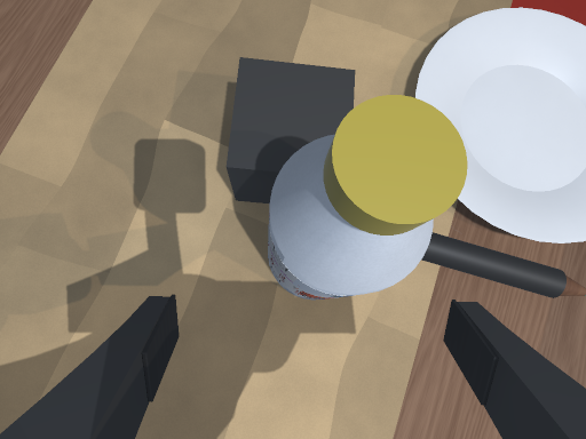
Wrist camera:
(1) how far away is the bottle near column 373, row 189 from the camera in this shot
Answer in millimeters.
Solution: 81 millimetres
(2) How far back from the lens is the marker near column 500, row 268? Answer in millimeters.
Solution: 222 millimetres
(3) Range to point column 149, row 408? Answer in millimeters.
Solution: 209 millimetres
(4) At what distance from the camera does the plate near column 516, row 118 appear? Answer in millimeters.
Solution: 260 millimetres
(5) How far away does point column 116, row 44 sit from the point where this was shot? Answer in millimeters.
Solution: 256 millimetres
